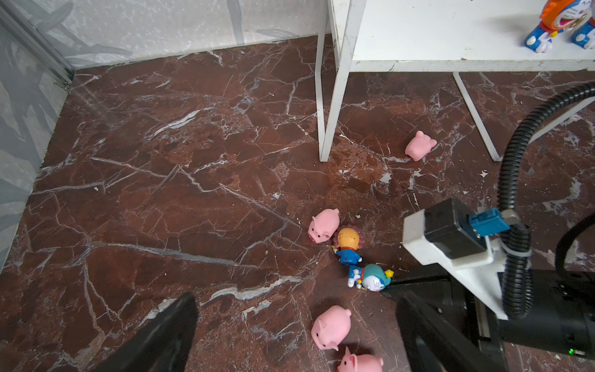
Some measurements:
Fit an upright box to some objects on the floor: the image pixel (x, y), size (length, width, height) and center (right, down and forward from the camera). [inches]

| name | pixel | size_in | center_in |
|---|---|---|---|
| pink pig toy | [330, 328] | [1.8, 1.3, 1.0] | [1.5, 5.8, 9.3] |
| pink pig toy | [323, 226] | [1.9, 1.2, 1.1] | [1.4, 2.0, 11.2] |
| pink pig toy | [422, 144] | [1.5, 1.2, 1.1] | [7.6, -2.2, 13.2] |

